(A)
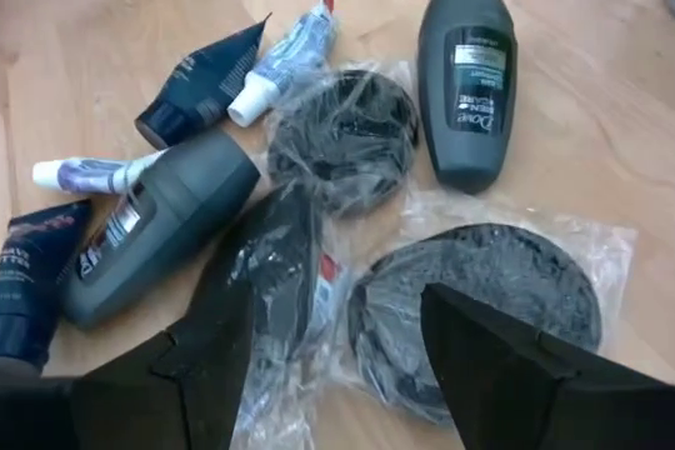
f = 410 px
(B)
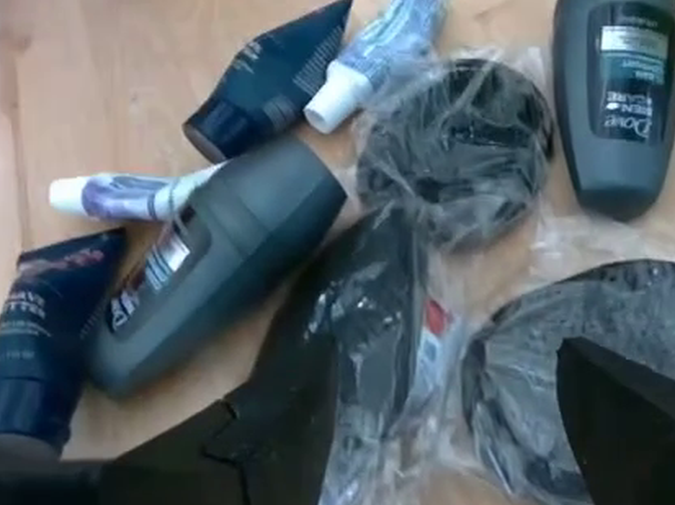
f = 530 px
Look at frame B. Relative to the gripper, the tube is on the left.
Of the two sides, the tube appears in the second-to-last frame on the left.
